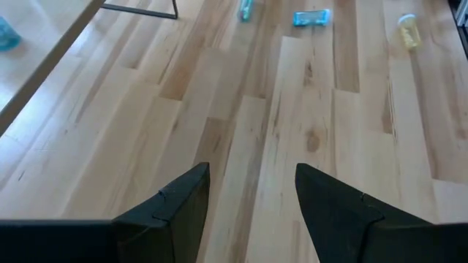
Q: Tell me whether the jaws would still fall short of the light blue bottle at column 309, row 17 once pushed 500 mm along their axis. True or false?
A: False
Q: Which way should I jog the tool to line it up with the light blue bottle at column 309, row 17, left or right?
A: Looks like right.
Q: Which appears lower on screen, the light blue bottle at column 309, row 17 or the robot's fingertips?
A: In the shot, the robot's fingertips appear lower than the light blue bottle at column 309, row 17.
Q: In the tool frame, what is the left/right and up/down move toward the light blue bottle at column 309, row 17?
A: You'd move 123 mm right and 107 mm up.
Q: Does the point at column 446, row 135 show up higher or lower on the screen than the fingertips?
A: In the photo, the point at column 446, row 135 appears higher than the fingertips.
